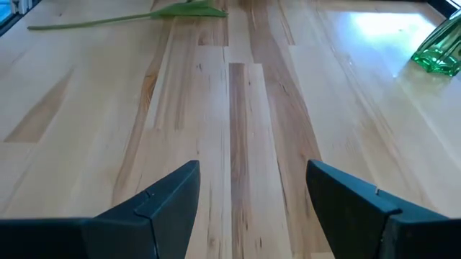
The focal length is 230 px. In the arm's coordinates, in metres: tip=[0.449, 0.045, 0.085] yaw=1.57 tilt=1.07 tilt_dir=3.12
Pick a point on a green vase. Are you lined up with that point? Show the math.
Green vase: pixel (437, 54)
Going straight down, the gripper lands at: (243, 231)
Error right in the image ~ 0.265 m
Error up in the image ~ 0.223 m
Image right, in the arm's axes = (cos(yaw), sin(yaw)) = (cos(1.57), sin(1.57)) = (0.001, 1.000)
Image up, in the arm's axes = (-sin(yaw), cos(yaw)) = (-1.000, 0.001)
Move = error right * image right + error up * image up = 0.265 * (0.001, 1.000) + 0.223 * (-1.000, 0.001) = (-0.223, 0.265) m
Target = tip + move = (0.449, 0.045) + (-0.223, 0.265) = (0.226, 0.310) m
Length of the move = sqrt((-0.223)**2 + 0.265**2) = 0.346 m
Lined up (within 0.02 m)? 0.346 >= 0.02, so no
